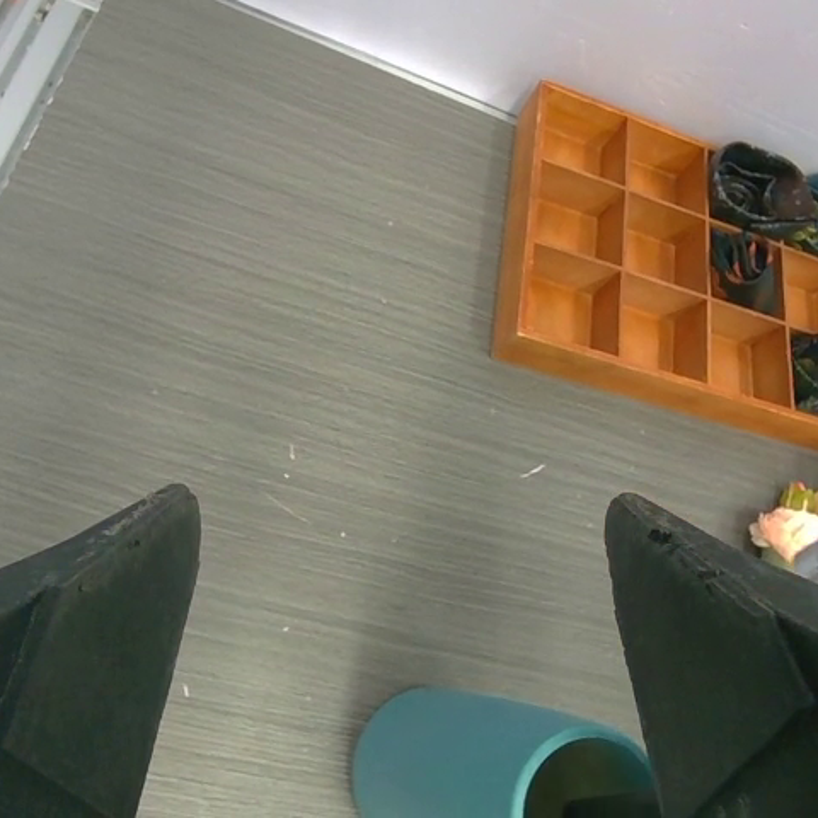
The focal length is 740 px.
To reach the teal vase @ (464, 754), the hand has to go right.
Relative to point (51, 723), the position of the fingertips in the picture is higher.
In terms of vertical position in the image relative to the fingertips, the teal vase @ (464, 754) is further down.
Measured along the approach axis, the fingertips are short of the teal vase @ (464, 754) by 12 mm.
